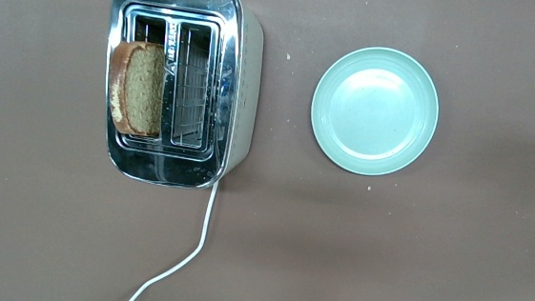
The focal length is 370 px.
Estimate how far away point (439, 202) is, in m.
0.635
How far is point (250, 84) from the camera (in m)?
0.506
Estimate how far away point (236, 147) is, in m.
0.490
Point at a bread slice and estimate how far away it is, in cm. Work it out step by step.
Position in the image: (136, 61)
Endpoints: (136, 42), (136, 134)
Size in pixels = 134 - 42 = 92 px
Real size ~ 10.0 cm
Depth = focal length * real size / size in pixels = 370 * 10.0 / 92 = 40.2 cm
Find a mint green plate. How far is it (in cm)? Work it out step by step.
Position in the image: (376, 101)
Endpoints: (312, 111), (438, 111)
Size in pixels = 438 - 312 = 126 px
Real size ~ 19.7 cm
Depth = focal length * real size / size in pixels = 370 * 19.7 / 126 = 57.8 cm
